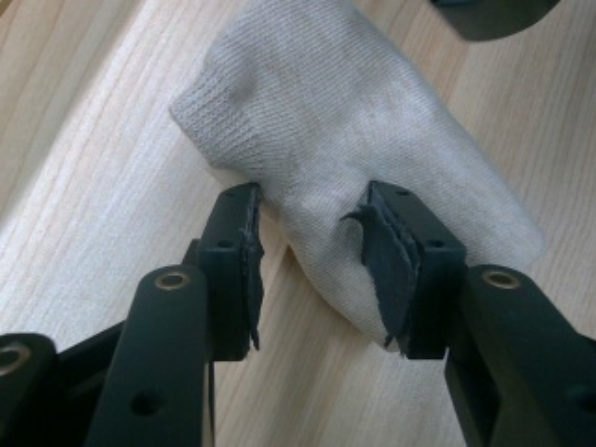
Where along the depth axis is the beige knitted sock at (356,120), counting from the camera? 9.6 cm.
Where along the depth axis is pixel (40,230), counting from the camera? 12.5 cm.
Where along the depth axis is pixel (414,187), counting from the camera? 10.0 cm.
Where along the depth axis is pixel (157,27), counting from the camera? 14.3 cm.
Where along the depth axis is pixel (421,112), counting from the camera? 9.7 cm.
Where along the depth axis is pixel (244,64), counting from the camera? 8.5 cm.
